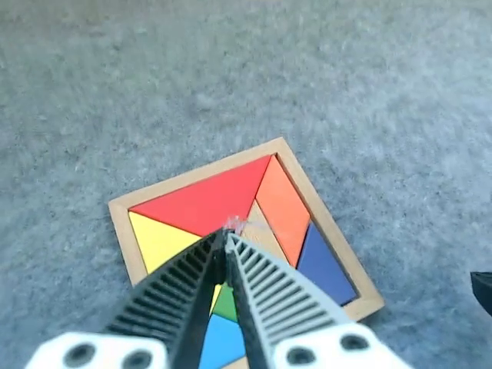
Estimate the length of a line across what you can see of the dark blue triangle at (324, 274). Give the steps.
Real span ≈ 4.0 cm
Edge pixels: (304, 242), (343, 304)
Apparent span = √((343 − 304)² + (304 − 242)²) = 73 px
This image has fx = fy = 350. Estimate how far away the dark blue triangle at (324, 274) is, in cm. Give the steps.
Depth = focal length × real span ÷ apparent span = 350 × 4.0 ÷ 73 = 19.2 cm
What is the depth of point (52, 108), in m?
0.27
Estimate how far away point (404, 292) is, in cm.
20.1
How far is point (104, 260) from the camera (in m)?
0.21
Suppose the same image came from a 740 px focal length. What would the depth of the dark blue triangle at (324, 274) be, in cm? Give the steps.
Depth = focal length × real span ÷ apparent span = 740 × 4.0 ÷ 73 = 40.5 cm
